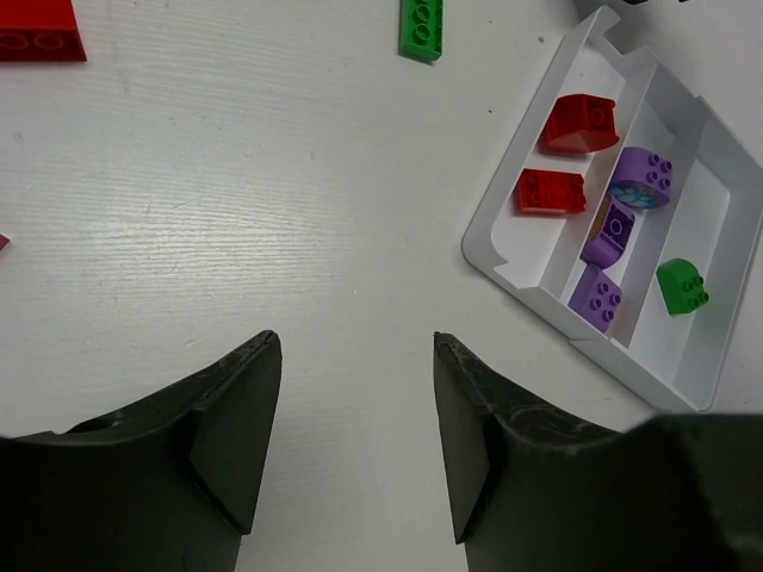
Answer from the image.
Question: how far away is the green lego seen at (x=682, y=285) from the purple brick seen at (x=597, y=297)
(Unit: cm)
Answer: 11.1 centimeters.

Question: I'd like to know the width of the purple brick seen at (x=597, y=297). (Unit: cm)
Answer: 3.7 centimeters.

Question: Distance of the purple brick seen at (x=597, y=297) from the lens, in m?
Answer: 0.382 meters.

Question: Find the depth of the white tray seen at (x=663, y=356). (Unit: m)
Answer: 0.436 meters.

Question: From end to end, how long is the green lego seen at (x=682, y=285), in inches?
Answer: 2.1 inches.

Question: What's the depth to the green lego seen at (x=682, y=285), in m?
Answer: 0.427 meters.

